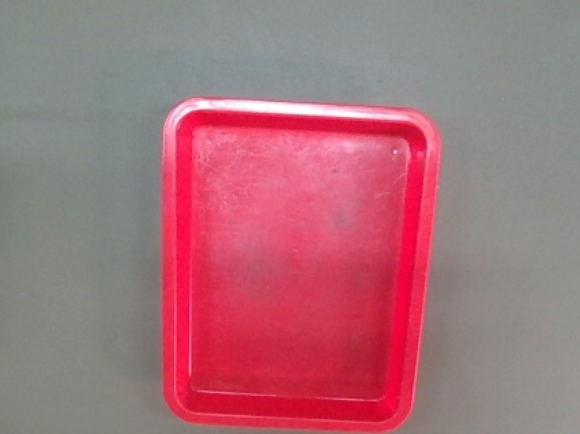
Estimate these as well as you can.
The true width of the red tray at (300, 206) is 26.3 cm.
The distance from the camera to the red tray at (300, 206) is 53.9 cm.
